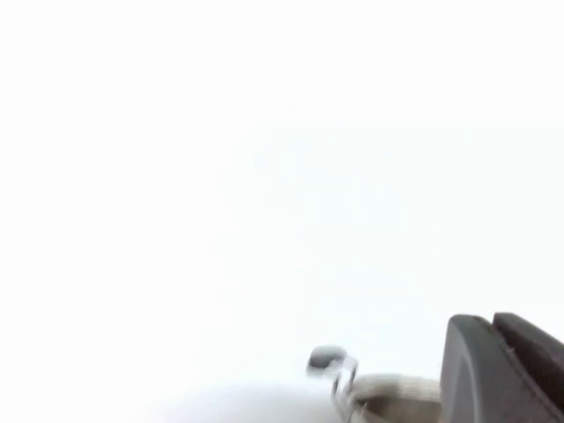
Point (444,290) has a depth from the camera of 63.2 cm.
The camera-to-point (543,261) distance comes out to 63.0 cm.
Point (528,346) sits 9.6 cm from the camera.
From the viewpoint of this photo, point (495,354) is 9.3 cm away.
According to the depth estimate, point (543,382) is 8.6 cm from the camera.
